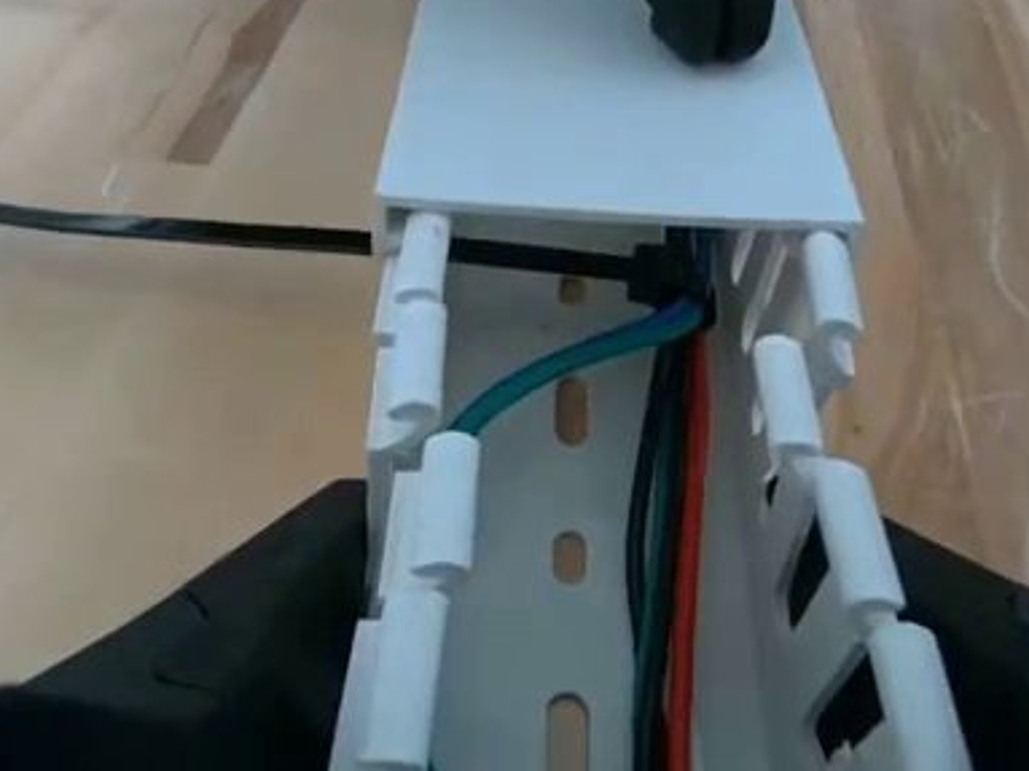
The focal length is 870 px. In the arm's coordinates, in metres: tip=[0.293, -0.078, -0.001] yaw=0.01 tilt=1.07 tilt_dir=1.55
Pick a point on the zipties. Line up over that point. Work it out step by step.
Zipties: at (33, 213)
Going straight down, the gripper lands at: (569, 550)
Offset right in the picture ≈ -0.094 m
Offset up in the picture ≈ 0.067 m
Picture right, in the arm's axes = (cos(yaw), sin(yaw)) = (cos(0.01), sin(0.01)) = (1.000, 0.010)
Picture up, in the arm's axes = (-sin(yaw), cos(yaw)) = (-0.010, 1.000)
Move = offset right * picture right + offset up * picture up = -0.094 * (1.000, 0.010) + 0.067 * (-0.010, 1.000) = (-0.095, 0.066) m
Target = tip + move = (0.293, -0.078) + (-0.095, 0.066) = (0.198, -0.012) m
Length of the move = sqrt((-0.095)^2 + 0.066^2) = 0.116 m
Lined up already (within 0.02 m)? 0.116 >= 0.02, so no
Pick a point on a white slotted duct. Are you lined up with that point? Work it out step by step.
White slotted duct: at (436, 506)
Going straight down, the gripper lands at: (569, 550)
Offset right in the picture ≈ -0.016 m
Offset up in the picture ≈ -0.017 m (measured parallel to the ground, though from here the point appears above the landing spot)
Picture right, in the arm's axes = (cos(yaw), sin(yaw)) = (cos(0.01), sin(0.01)) = (1.000, 0.010)
Picture up, in the arm's axes = (-sin(yaw), cos(yaw)) = (-0.010, 1.000)
Move = offset right * picture right + offset up * picture up = -0.016 * (1.000, 0.010) + (-0.017) * (-0.010, 1.000) = (-0.016, -0.017) m
Target = tip + move = (0.293, -0.078) + (-0.016, -0.017) = (0.277, -0.095) m
Length of the move = sqrt((-0.016)^2 + (-0.017)^2) = 0.023 m
Lined up (within 0.02 m)? 0.023 >= 0.02, so no
